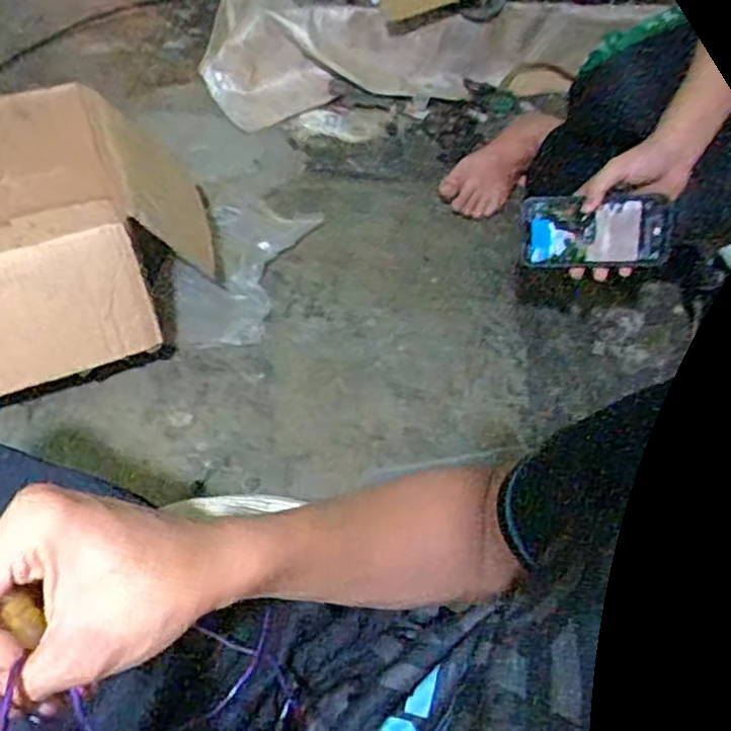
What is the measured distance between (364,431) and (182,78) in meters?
0.88

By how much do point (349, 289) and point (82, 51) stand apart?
2.769 ft

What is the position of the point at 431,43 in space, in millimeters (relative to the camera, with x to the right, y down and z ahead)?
(117, -570, 1298)

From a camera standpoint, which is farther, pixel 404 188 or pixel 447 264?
pixel 404 188

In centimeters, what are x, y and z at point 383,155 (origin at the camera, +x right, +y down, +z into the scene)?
(3.2, -37.7, 131.5)

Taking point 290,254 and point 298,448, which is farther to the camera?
point 290,254

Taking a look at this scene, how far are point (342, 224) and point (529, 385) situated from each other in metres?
0.42

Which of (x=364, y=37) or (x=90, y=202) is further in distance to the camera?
(x=364, y=37)

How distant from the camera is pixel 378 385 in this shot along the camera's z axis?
1015 millimetres

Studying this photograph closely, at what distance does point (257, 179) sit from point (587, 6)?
649mm

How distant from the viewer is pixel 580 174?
111.9 centimetres

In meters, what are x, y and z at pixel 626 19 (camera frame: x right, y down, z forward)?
(0.474, -0.628, 1.333)

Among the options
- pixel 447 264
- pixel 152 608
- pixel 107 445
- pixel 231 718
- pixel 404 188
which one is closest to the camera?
pixel 152 608

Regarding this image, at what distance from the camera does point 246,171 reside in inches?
50.59

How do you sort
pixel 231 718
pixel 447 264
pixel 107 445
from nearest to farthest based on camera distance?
pixel 231 718, pixel 107 445, pixel 447 264

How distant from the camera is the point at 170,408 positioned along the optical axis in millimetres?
997

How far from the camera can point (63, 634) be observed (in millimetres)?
279

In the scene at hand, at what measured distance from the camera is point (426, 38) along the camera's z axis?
1.29 m

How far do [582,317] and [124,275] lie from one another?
2.097 feet

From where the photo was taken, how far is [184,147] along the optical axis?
132.7 cm

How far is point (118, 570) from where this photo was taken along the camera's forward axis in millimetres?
284

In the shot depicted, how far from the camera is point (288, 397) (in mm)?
1004

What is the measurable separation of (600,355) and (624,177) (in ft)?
1.06
